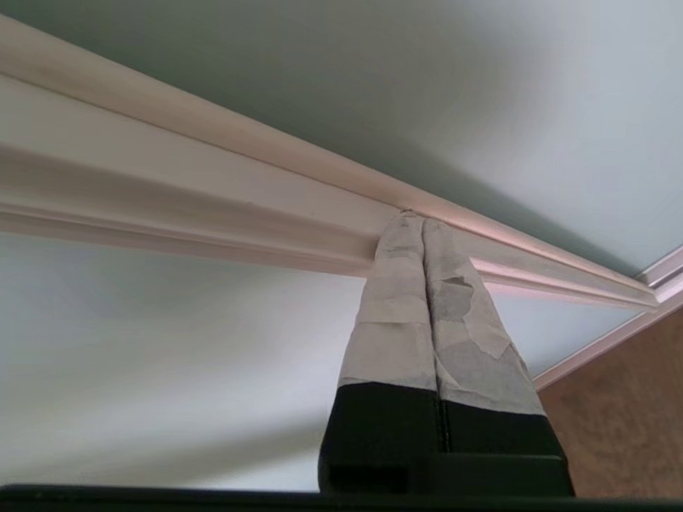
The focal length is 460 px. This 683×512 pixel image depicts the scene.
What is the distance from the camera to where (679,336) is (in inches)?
23.21

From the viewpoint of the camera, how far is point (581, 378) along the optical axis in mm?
665

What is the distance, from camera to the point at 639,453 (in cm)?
60.3

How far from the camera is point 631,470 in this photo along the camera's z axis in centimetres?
60.6

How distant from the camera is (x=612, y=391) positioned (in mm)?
634

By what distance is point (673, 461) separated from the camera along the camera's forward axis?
0.577 metres

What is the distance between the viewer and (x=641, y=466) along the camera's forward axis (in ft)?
1.964

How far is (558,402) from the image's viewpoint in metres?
0.681

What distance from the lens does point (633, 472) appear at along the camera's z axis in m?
0.604
